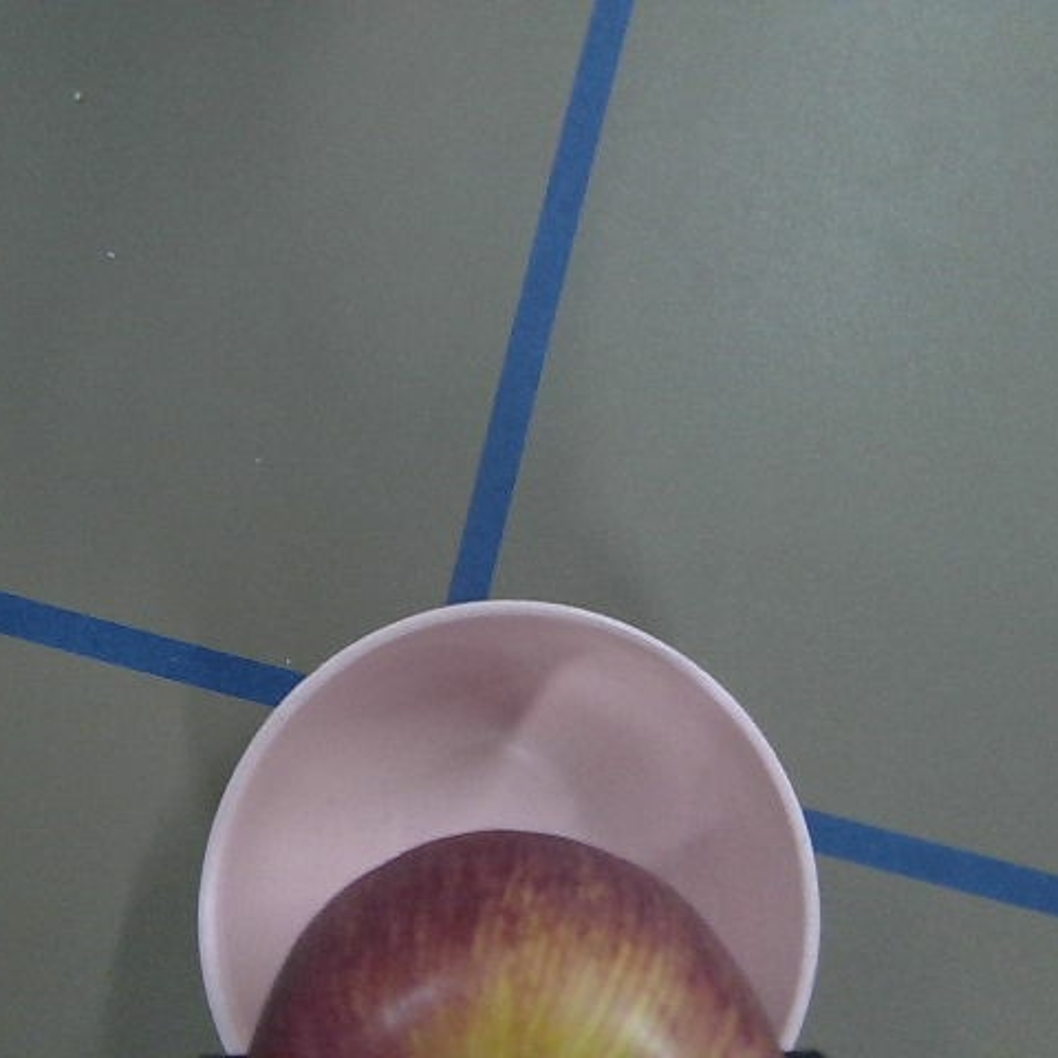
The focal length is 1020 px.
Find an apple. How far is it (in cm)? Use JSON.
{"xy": [521, 962], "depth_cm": 13.9}
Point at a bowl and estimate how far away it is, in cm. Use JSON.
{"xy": [389, 763], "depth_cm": 23.6}
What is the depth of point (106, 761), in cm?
25.1
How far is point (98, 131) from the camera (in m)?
0.261
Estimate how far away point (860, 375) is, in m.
0.260
